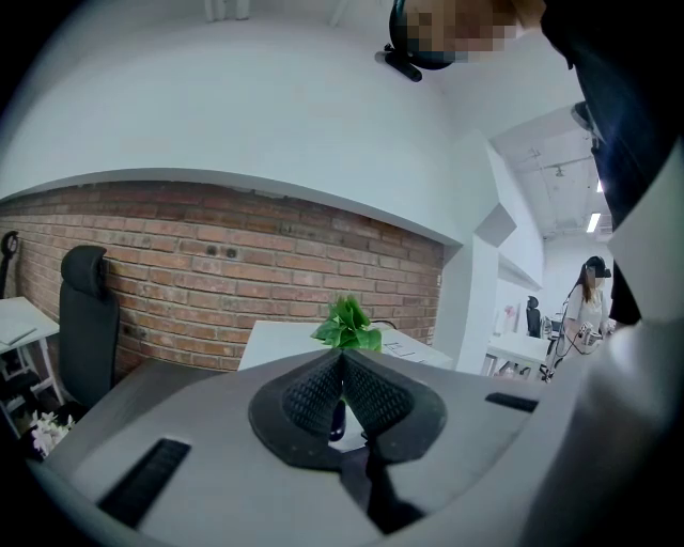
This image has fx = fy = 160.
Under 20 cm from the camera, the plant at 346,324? no
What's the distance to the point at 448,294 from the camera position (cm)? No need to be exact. approximately 82 cm
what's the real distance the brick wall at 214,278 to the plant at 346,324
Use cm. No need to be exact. approximately 47 cm
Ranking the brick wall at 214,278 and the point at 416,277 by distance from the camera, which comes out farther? the point at 416,277
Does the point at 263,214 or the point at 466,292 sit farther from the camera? the point at 466,292
